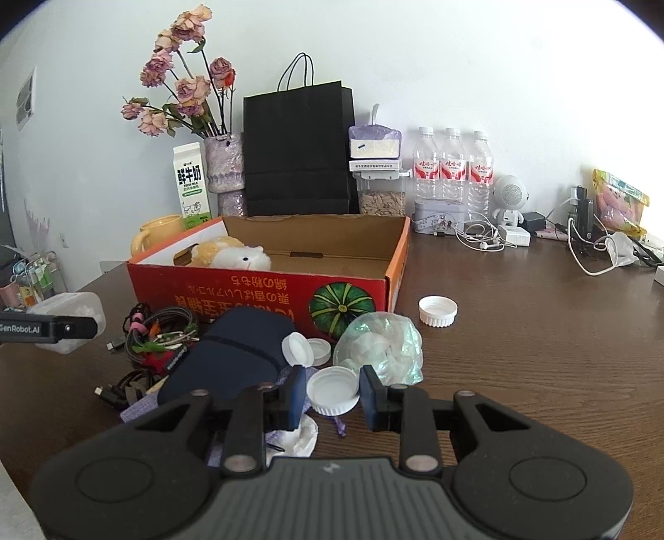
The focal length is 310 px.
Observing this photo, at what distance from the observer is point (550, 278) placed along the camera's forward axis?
0.40m

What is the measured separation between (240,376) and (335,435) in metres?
0.07

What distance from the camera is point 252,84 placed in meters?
0.66

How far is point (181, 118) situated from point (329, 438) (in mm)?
828

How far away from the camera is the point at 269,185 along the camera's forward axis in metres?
0.68

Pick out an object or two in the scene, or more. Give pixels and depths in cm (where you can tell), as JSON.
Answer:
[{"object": "open red cardboard box", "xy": [249, 291], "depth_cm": 28.7}, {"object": "white screw cap", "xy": [333, 391]}, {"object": "crumpled plastic bag", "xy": [382, 345], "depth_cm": 20.0}, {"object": "navy pouch", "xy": [241, 349], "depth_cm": 21.7}]

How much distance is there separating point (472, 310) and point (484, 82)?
1.913ft

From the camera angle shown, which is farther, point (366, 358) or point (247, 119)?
point (247, 119)

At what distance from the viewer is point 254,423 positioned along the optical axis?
72mm

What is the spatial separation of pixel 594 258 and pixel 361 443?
2.033 feet

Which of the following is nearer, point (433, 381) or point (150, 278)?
point (433, 381)

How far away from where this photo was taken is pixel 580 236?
54.3 centimetres

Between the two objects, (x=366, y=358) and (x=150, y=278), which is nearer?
(x=366, y=358)

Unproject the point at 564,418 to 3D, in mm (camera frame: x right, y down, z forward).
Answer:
(181, 92, 177)

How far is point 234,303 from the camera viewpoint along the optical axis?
0.992ft

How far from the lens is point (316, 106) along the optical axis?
56.4 cm

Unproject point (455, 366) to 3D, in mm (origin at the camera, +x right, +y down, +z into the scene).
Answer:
(107, 58, 250)

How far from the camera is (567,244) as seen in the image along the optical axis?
549 mm
